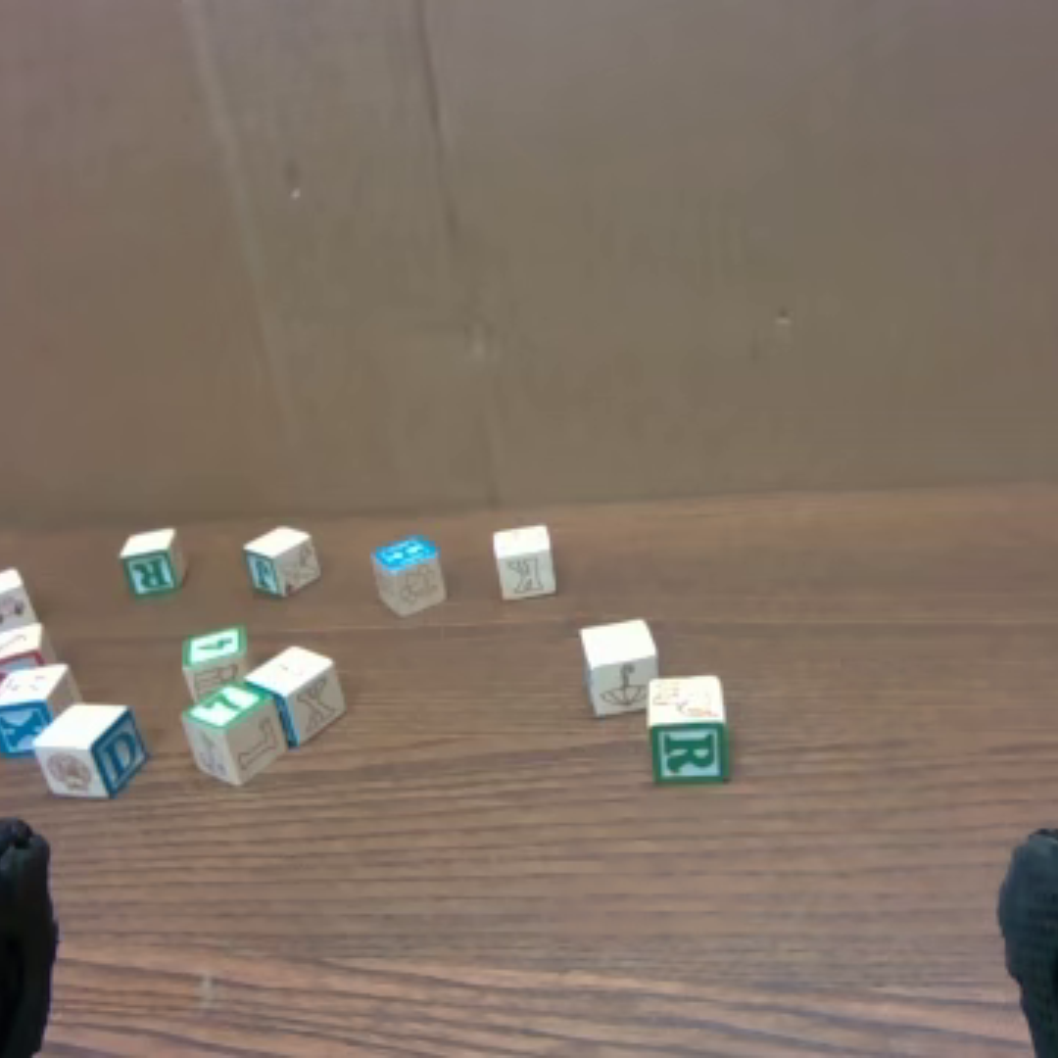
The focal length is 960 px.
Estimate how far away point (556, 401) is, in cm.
62.6
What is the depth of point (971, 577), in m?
0.49
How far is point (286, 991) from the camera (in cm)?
31.3
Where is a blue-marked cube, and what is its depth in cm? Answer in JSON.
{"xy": [39, 692], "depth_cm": 45.3}
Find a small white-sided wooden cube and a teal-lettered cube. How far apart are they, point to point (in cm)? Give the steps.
Small white-sided wooden cube: at (621, 648), depth ≈ 41.9 cm
Teal-lettered cube: at (686, 700), depth ≈ 37.8 cm
Gap in the image plane ≈ 2.7 cm
Depth gap = 41.9 - 37.8 = 4.1 cm
Straight-line distance = √(gap in the image plane² + depth gap²) = √(2.7² + 4.1²) = 4.9 cm
